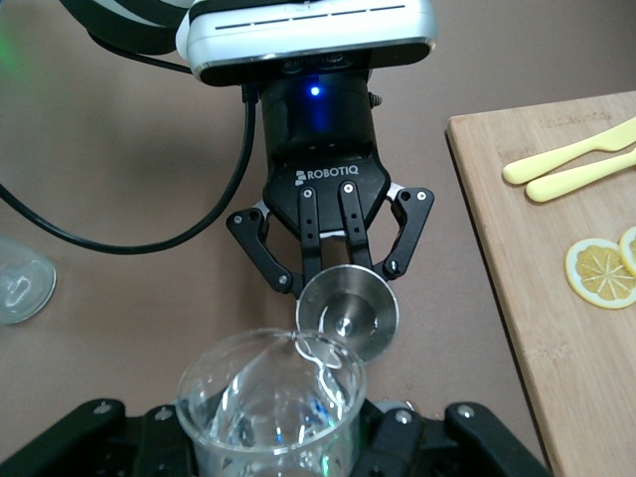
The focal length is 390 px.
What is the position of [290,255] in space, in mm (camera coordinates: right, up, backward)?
(-28, -15, -362)

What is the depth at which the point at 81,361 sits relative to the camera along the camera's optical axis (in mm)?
339

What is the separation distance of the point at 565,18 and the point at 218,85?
19.02 inches

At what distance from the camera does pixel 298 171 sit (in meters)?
0.208

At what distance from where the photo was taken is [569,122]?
14.63 inches

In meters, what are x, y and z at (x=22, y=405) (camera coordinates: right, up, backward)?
(-0.256, -0.142, -0.328)

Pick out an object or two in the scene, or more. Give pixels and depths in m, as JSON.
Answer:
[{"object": "steel cup", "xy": [347, 313], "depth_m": 0.179}]

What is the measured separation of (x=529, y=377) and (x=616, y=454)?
66mm

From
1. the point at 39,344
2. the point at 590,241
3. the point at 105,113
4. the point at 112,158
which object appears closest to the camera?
the point at 590,241

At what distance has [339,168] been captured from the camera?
0.207m

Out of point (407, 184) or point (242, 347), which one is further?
point (407, 184)

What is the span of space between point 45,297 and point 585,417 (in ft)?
1.526

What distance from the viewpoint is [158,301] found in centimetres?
35.6

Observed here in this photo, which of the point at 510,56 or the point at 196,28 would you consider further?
the point at 510,56

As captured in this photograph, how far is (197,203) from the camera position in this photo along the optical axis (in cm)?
39.8

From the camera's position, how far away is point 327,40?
0.512 feet

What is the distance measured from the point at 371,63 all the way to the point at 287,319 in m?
0.227

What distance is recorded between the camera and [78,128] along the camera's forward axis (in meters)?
0.460
